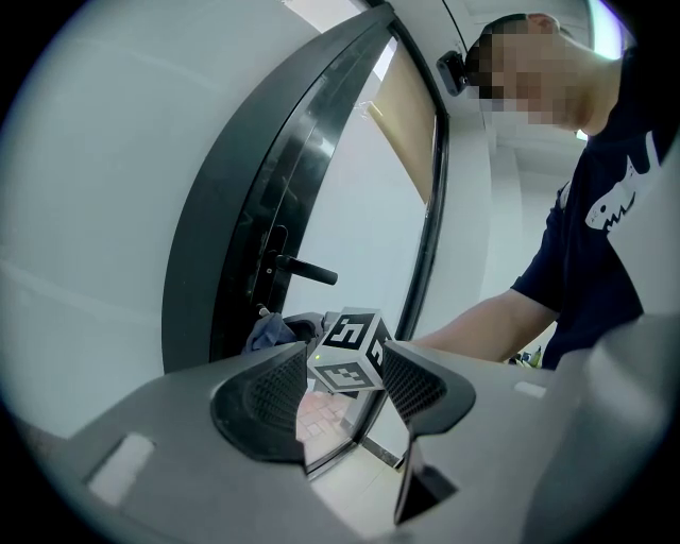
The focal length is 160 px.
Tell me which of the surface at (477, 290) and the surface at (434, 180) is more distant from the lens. surface at (434, 180)
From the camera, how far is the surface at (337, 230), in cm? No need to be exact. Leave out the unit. 36
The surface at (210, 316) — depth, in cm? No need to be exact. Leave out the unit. 16
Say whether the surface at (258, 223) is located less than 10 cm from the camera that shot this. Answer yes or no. no
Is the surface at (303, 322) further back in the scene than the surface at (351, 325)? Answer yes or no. yes
